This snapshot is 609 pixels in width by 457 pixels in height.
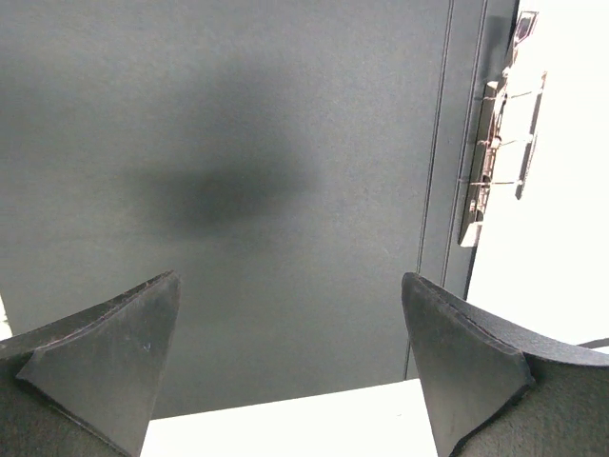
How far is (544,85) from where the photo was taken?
0.189 m

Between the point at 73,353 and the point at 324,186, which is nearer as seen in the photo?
the point at 73,353

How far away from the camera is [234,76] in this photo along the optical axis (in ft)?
0.582

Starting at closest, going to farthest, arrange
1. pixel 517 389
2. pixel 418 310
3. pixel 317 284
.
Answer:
pixel 517 389, pixel 418 310, pixel 317 284

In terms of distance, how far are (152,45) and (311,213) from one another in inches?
4.40

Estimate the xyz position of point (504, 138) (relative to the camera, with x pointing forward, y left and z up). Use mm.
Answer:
(211, -112, 54)

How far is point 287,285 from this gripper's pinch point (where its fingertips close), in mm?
75

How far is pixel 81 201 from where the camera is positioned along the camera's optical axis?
0.182 m

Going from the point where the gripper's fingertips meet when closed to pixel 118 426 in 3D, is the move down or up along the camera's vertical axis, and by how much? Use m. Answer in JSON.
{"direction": "down", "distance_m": 0.034}

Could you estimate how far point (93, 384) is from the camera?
8.9 cm

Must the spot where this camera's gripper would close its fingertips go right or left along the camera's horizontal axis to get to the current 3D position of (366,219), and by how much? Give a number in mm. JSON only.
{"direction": "right", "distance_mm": 41}

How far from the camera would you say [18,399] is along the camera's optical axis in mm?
66

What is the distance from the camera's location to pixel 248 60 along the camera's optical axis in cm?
17.6

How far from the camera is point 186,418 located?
0.242 meters

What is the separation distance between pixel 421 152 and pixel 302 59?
8.3cm

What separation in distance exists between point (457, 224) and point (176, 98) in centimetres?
17.6

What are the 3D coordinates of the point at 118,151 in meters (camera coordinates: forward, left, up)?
(0.178, 0.091, 0.039)

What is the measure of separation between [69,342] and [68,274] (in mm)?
134

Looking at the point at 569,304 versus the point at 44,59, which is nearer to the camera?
the point at 44,59

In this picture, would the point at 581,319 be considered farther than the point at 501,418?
Yes

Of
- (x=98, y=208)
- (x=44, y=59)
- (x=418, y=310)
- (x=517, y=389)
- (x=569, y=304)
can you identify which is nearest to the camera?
(x=517, y=389)

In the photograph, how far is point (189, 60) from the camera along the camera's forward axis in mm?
171

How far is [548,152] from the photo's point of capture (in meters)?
0.228

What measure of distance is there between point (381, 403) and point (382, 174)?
0.566ft

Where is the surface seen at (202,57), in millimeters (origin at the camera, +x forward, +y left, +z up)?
(172, 49, 81)

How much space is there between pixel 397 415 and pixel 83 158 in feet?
0.891

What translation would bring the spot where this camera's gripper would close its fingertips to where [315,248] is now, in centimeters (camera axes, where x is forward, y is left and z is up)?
(6.9, -1.1, 1.0)
